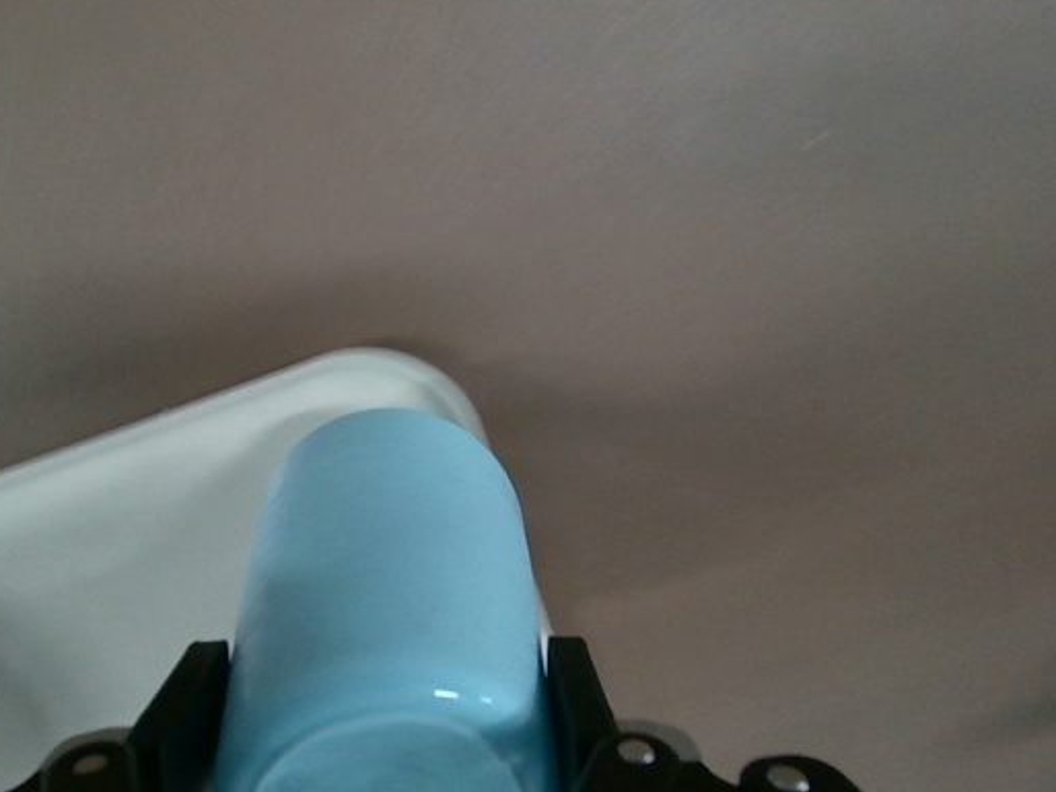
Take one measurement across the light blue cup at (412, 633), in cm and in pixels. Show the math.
Real size ≈ 5.4 cm
Edge pixels: (237, 633), (538, 633)
Size in the image = 538 - 237 = 301 px
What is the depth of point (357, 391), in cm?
22.6
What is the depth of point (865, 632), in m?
0.261
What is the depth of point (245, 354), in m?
0.223
